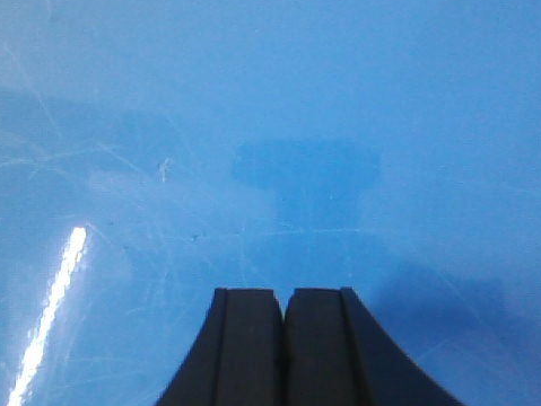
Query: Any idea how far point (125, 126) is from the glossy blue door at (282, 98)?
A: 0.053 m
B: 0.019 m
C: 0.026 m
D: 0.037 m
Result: A
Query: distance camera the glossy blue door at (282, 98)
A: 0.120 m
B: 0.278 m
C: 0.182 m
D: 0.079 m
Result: C
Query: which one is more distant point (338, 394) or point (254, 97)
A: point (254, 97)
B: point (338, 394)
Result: A
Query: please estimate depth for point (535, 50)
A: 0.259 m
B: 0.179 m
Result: B
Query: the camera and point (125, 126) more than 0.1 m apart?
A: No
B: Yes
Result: B
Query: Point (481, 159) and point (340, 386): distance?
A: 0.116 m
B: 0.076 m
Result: A
